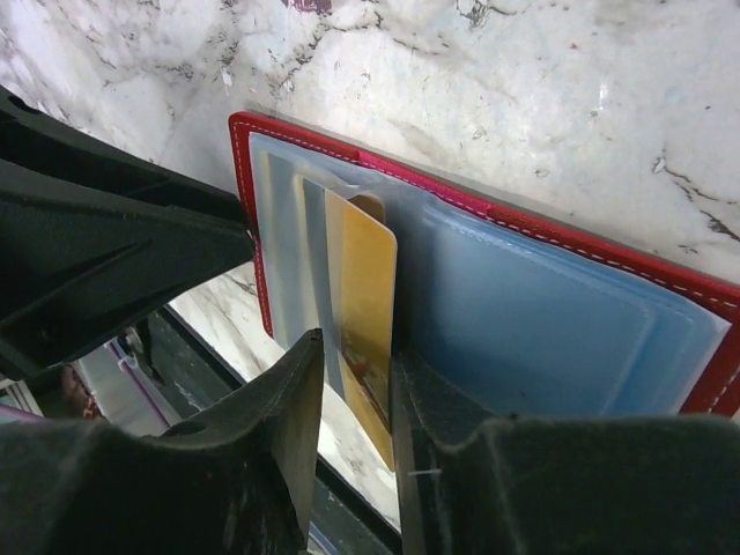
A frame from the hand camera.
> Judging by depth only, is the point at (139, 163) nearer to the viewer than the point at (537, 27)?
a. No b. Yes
a. No
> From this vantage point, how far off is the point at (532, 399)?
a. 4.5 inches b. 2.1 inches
a. 4.5 inches
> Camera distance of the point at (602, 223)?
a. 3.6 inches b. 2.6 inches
a. 3.6 inches
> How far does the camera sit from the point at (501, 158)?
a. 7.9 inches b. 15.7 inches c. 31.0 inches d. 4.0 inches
d. 4.0 inches
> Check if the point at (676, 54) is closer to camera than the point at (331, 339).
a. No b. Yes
b. Yes
